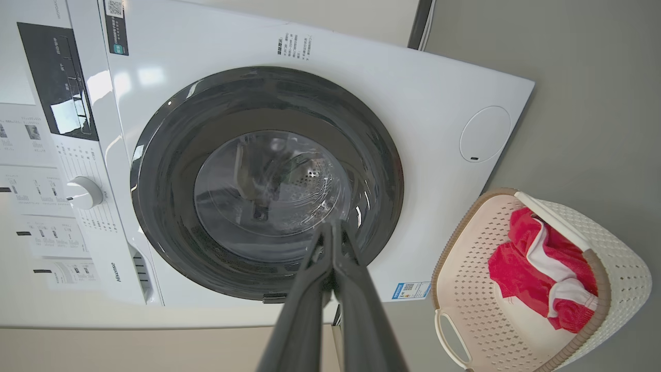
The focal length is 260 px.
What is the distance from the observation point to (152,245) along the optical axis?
0.498 metres

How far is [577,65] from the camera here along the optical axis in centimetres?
41.9

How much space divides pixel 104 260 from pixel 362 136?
0.613 meters

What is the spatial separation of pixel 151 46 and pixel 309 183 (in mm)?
340

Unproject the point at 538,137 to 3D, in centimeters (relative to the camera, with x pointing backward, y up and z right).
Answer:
(-48.7, 13.3, 41.2)

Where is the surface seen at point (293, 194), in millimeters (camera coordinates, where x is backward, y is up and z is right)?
(-552, 23, -78)

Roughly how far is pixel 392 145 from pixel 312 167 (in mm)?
162

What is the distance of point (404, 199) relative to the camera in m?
0.565

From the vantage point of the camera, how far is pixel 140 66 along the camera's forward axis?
37.7cm

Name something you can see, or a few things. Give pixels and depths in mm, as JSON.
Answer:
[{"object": "basket", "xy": [470, 289], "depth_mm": 518}]

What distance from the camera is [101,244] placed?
20.68 inches

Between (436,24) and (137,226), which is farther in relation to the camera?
(436,24)

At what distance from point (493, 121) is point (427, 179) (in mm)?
173

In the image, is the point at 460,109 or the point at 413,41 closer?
the point at 460,109

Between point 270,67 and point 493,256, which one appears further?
point 493,256

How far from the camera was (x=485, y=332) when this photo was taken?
1.557 ft

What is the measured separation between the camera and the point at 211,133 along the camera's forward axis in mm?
418

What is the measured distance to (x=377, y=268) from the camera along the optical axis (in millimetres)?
659
